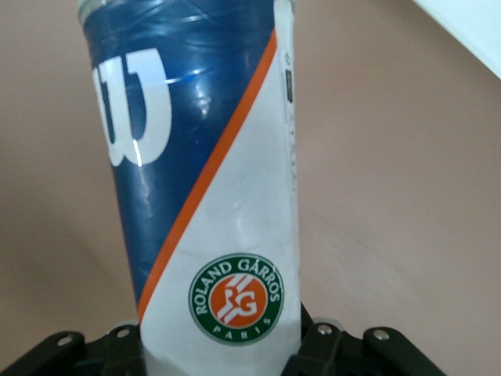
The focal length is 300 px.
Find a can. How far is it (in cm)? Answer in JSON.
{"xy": [193, 74], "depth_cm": 8.0}
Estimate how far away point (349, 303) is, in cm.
31.8
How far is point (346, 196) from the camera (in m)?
0.322
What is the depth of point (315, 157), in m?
0.326
